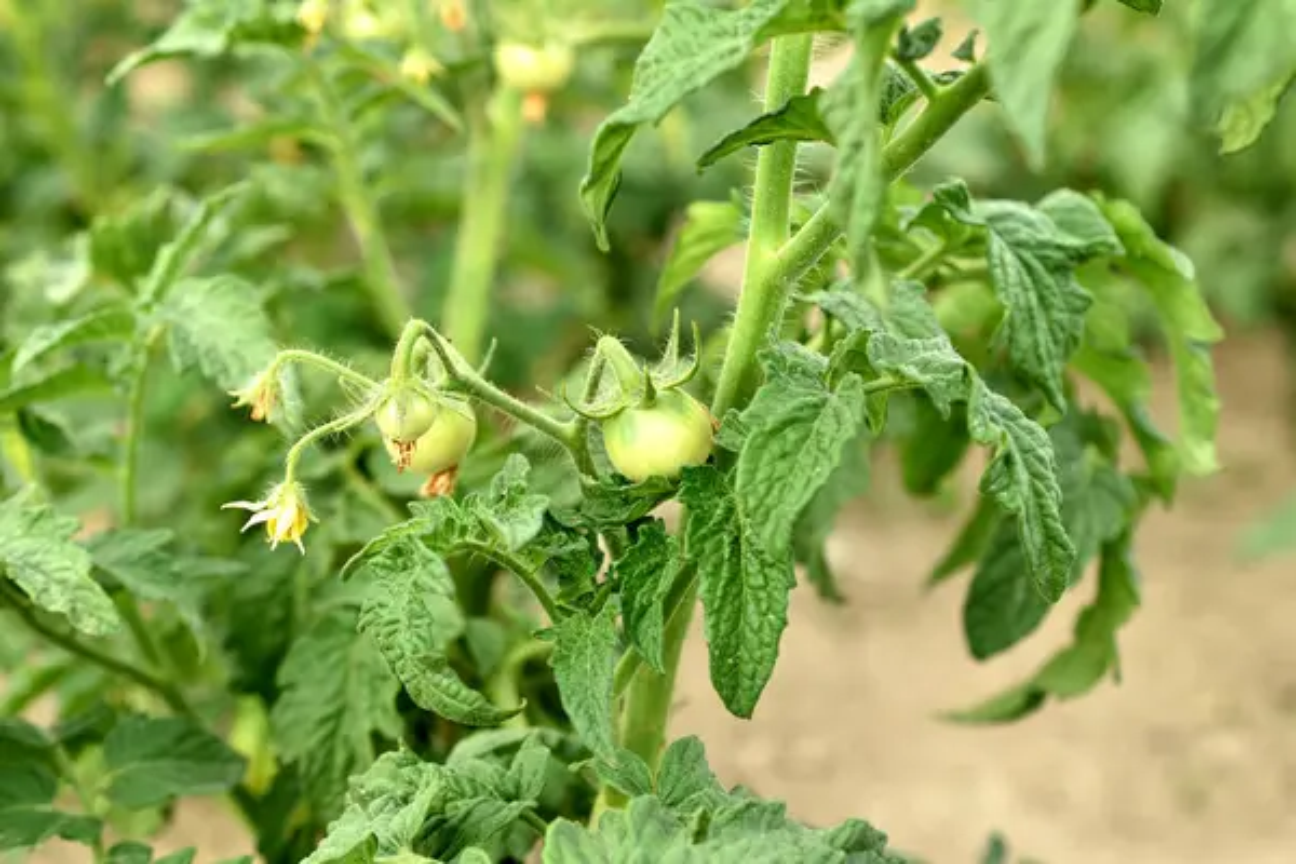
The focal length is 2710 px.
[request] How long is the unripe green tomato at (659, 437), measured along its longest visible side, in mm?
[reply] Approximately 26 mm.
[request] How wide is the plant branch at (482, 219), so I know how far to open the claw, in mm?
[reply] Approximately 15 mm.
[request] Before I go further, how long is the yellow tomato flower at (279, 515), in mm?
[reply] Approximately 23 mm.
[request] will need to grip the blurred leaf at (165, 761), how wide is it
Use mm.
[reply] Approximately 24 mm.
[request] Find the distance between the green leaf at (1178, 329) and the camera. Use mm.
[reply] Approximately 810 mm.
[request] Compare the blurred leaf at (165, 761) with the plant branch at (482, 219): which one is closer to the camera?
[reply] The blurred leaf.
